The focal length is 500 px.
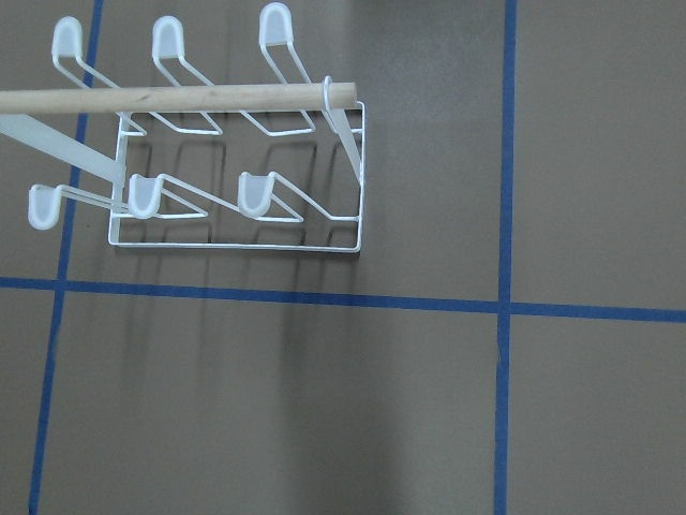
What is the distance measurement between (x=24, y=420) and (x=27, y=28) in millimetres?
386

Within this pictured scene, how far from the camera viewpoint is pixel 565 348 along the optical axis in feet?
1.301

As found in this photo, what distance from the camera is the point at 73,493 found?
0.434 metres

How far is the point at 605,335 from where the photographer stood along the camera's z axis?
0.394 meters

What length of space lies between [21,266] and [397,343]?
35.9 centimetres

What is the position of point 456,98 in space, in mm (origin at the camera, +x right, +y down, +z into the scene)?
(98, -138, 433)

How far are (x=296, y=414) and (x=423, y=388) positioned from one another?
0.358 ft

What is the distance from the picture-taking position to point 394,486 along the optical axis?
0.400 metres

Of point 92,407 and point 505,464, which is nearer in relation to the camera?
point 505,464

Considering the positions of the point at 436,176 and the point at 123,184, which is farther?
the point at 123,184

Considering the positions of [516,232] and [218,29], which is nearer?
[516,232]

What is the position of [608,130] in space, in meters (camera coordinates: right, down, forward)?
(0.220, -0.105, 0.413)

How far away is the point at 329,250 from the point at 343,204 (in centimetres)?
4.3

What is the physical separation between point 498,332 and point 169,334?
0.284m

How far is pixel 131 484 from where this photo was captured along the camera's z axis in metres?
0.428

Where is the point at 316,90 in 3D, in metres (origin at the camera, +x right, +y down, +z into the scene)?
(-0.015, -0.088, 0.265)

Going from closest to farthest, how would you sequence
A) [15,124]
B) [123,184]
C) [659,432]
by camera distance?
[15,124] → [659,432] → [123,184]

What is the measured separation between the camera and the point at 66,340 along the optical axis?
0.453m

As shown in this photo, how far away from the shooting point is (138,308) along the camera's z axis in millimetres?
448

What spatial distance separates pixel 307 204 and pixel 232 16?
0.657 feet

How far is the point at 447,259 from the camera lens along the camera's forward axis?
417mm

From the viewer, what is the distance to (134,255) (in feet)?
1.491

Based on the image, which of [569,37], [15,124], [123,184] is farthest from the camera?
[123,184]
